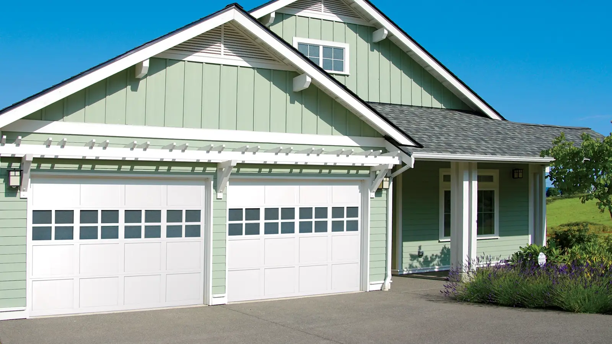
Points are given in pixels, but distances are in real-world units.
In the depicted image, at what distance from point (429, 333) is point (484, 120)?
881cm

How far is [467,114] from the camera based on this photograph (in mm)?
16250

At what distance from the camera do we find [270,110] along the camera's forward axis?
35.3ft

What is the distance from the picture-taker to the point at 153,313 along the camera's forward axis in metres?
9.62

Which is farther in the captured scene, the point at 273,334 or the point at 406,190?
the point at 406,190

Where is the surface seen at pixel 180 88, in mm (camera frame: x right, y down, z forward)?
(-2074, -1373, 10008)

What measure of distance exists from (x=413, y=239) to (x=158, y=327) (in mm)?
7879

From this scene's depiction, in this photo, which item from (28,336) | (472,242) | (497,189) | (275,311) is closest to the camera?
(28,336)

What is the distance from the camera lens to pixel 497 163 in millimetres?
16047

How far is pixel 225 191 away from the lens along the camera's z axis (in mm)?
10414

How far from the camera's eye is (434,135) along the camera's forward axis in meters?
13.4

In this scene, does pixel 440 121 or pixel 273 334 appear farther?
pixel 440 121

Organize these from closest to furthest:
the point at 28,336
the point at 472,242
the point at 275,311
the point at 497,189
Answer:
the point at 28,336 < the point at 275,311 < the point at 472,242 < the point at 497,189

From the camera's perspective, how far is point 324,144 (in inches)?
446

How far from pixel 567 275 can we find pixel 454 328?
9.04ft

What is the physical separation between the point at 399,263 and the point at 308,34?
19.7 feet

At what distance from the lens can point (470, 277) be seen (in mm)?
11273

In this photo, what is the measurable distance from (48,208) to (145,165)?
1.57 meters

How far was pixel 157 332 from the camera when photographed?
833 cm

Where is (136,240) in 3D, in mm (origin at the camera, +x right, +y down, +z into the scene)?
(-2751, 1122, 9852)

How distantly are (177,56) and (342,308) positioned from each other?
5.02 m

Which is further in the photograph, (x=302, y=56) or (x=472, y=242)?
(x=472, y=242)

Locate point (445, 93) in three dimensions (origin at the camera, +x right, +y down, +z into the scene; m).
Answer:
(3.76, -2.12, 16.38)
